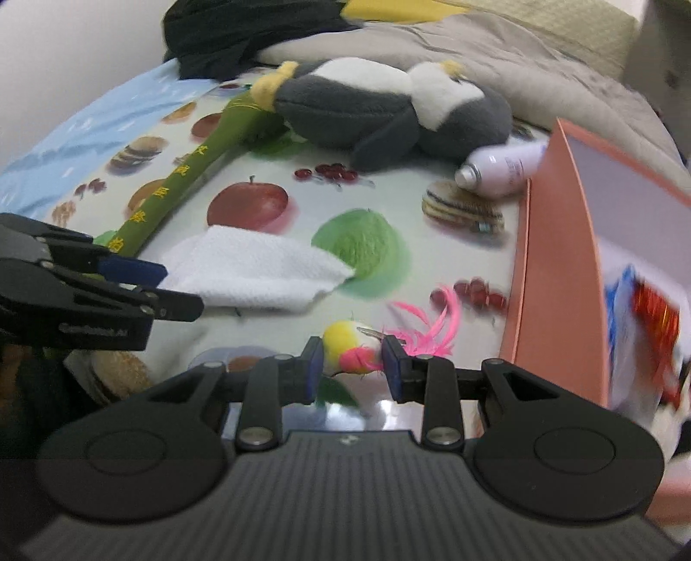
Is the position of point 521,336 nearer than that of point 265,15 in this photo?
Yes

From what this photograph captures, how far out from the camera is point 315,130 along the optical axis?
0.335 meters

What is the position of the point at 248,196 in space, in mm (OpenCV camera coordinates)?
(-108, -77, 325)

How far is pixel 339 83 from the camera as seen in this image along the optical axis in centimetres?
31.1

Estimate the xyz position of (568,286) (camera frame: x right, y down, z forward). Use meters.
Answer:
(0.119, 0.010, 0.145)

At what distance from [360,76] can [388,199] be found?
150 mm

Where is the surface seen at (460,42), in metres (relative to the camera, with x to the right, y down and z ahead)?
(0.296, -0.606, 0.665)

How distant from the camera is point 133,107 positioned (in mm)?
509

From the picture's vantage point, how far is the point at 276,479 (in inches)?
1.75

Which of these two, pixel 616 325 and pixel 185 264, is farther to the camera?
pixel 185 264

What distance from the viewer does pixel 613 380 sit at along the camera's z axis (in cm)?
13.2

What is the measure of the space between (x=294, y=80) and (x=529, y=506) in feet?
1.286

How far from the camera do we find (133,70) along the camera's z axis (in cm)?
100.0

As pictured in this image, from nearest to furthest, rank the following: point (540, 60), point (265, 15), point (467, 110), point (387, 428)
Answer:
point (387, 428) → point (467, 110) → point (265, 15) → point (540, 60)

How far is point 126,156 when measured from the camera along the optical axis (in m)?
0.382

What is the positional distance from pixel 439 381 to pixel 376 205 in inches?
10.40

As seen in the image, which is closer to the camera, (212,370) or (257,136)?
(212,370)

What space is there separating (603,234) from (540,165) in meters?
0.133

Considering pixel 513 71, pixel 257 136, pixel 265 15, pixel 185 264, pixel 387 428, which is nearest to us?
pixel 387 428

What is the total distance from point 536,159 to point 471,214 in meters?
0.122

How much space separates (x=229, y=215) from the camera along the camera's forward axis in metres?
0.306

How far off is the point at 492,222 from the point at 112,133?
64.0cm

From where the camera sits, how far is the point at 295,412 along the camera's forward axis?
187mm
